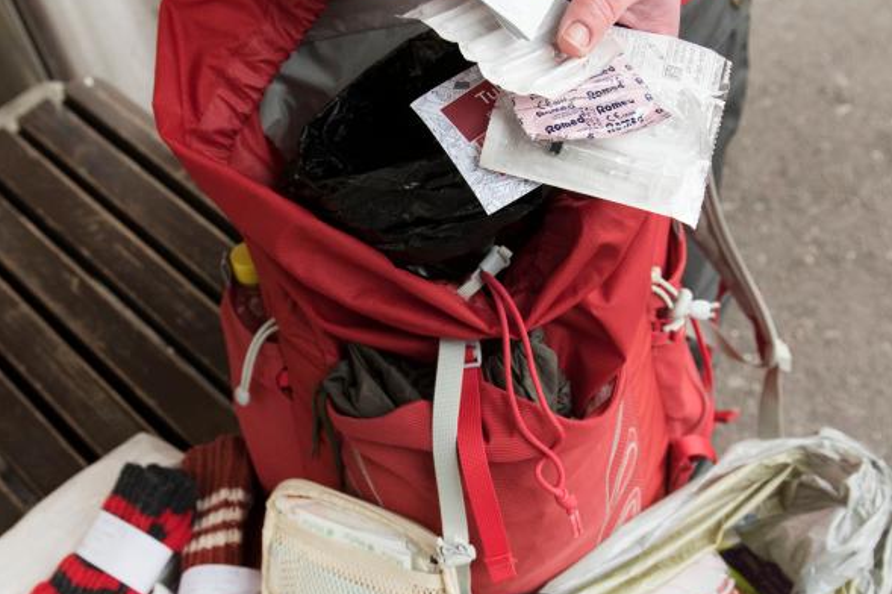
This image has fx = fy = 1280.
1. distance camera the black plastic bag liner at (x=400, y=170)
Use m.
0.642 meters
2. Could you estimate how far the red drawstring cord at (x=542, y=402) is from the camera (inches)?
26.8 inches
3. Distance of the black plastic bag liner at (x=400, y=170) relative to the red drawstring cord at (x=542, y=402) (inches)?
5.7 inches
